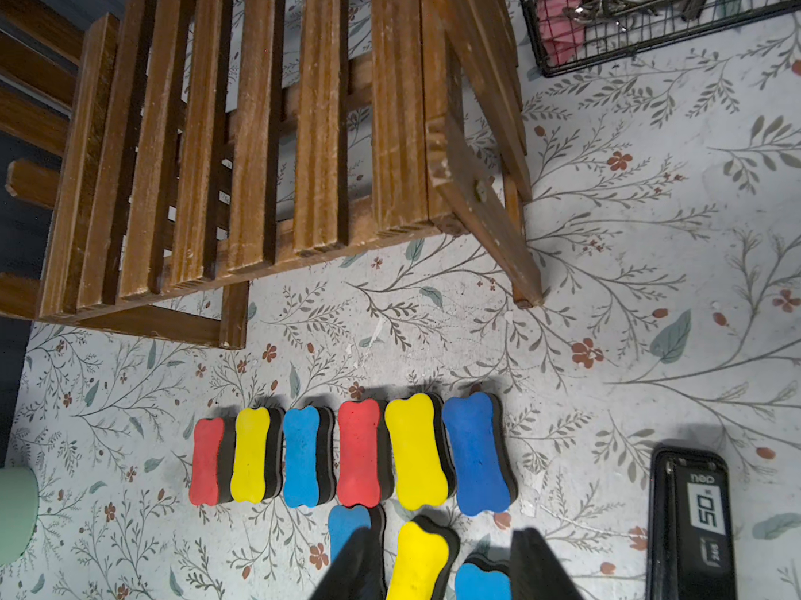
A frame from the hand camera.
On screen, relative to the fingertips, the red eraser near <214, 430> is higher.
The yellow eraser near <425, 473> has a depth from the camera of 0.265 m.
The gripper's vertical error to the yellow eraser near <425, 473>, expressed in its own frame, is 0.115 m down.
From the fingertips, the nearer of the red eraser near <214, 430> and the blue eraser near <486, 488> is the blue eraser.
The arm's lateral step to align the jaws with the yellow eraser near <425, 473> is 0.017 m left.
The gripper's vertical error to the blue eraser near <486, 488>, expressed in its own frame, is 0.108 m down.
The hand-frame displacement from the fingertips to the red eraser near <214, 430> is 0.213 m left, 0.146 m down and 0.210 m forward.
